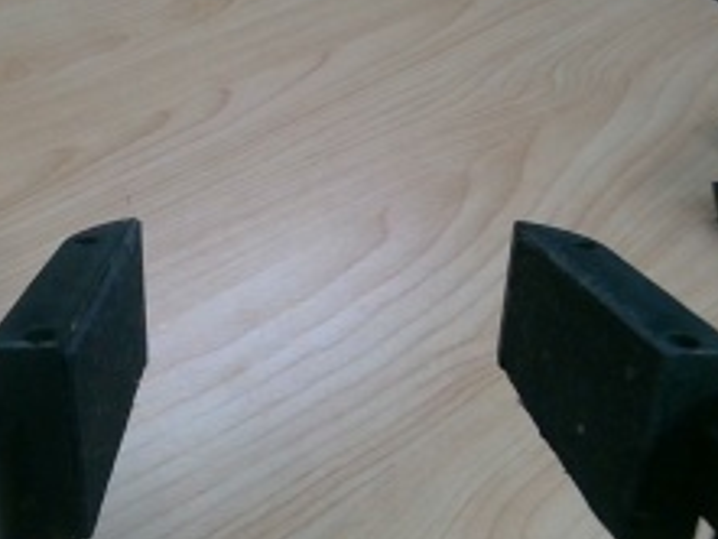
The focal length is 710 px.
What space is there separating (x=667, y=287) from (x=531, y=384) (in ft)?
0.806

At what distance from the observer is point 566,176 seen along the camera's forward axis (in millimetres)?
347

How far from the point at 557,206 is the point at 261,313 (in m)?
0.151

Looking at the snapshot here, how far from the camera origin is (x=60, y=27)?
0.324m

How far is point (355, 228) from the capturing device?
0.969 feet

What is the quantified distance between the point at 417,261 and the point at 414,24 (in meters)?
0.167

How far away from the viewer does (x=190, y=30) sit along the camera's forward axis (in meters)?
0.345

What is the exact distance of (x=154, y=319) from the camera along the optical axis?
9.73 inches

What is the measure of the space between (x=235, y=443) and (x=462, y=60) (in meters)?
0.247

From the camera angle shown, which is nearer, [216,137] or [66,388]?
[66,388]

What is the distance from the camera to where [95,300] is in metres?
0.076

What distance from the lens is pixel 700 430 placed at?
77 millimetres

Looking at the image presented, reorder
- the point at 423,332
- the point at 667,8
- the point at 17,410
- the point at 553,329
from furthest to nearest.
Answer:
the point at 667,8 → the point at 423,332 → the point at 553,329 → the point at 17,410

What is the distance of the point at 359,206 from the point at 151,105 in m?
0.105

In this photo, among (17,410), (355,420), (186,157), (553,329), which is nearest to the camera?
(17,410)

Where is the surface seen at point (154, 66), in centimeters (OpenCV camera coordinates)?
(-9.8, -9.7, 32.4)

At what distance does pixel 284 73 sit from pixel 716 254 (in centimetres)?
21.5

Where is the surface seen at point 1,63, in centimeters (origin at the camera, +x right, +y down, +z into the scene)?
(-16.4, -9.5, 30.1)

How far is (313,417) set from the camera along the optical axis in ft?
0.795

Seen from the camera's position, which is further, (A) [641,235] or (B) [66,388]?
(A) [641,235]

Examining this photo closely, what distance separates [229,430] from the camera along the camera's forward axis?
231 mm

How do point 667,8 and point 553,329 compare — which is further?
point 667,8

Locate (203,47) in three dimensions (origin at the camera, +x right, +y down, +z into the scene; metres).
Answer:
(-0.078, -0.111, 0.340)
